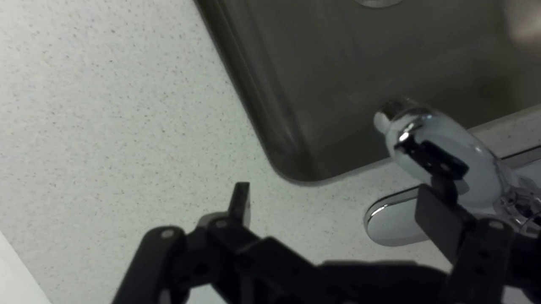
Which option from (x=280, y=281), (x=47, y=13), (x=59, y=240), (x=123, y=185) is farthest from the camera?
(x=59, y=240)

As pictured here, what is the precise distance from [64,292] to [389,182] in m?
0.372

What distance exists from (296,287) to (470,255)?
0.175 feet

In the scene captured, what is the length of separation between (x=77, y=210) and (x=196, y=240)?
24.9cm

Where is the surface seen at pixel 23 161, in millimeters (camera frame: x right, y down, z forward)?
(-223, 8, 279)

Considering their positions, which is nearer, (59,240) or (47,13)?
(47,13)

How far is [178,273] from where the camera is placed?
0.350 feet

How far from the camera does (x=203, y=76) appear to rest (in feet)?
0.811

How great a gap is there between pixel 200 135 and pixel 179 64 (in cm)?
6.1

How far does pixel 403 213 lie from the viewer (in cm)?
29.7

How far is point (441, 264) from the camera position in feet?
1.116

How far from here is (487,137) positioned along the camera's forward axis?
0.275m

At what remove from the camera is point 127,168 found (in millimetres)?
283

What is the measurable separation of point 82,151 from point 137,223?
87mm

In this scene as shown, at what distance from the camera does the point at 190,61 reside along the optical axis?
24.2 cm

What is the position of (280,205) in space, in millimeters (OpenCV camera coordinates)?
(8, 52, 303)

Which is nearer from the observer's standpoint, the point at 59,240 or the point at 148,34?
the point at 148,34

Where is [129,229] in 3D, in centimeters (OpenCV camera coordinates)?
(-14.3, 7.7, 31.2)

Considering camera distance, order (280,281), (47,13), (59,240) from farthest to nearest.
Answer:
(59,240), (47,13), (280,281)

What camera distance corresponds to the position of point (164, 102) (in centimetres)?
25.6

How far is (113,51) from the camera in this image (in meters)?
0.238

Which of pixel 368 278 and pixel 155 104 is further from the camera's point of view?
pixel 155 104

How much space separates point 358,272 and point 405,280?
0.013 metres
